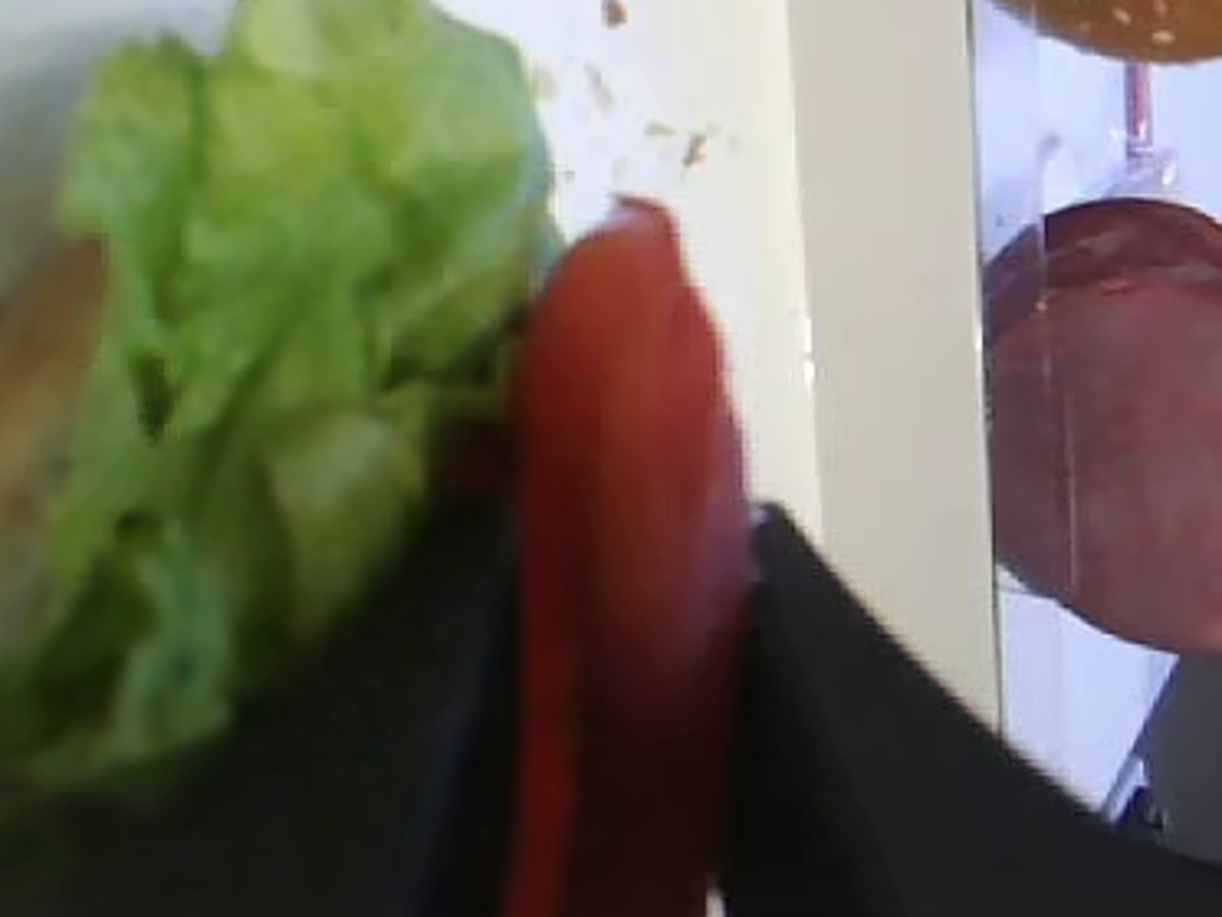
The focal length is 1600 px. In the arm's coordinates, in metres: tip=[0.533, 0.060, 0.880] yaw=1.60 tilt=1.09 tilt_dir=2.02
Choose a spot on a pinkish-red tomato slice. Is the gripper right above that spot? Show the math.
Pinkish-red tomato slice: at (619, 619)
Going straight down, the gripper lands at: (228, 566)
Offset right in the image ≈ -0.021 m (measured parallel to the ground, though from here the point appears right of the landing spot)
Offset up in the image ≈ 0.006 m (measured parallel to the ground, though from here the point appears below the landing spot)
Image right, in the arm's axes = (cos(yaw), sin(yaw)) = (cos(1.60), sin(1.60)) = (-0.029, 1.000)
Image up, in the arm's axes = (-sin(yaw), cos(yaw)) = (-1.000, -0.029)
Move = offset right · image right + offset up · image up = -0.021 · (-0.029, 1.000) + 0.006 · (-1.000, -0.029) = (-0.005, -0.021) m
Goal = tip + move = (0.533, 0.060) + (-0.005, -0.021) = (0.528, 0.039) m
Length of the move = √((-0.005)² + (-0.021)²) = 0.022 m
Lined up (within 0.02 m)? 0.022 ≥ 0.02, so no
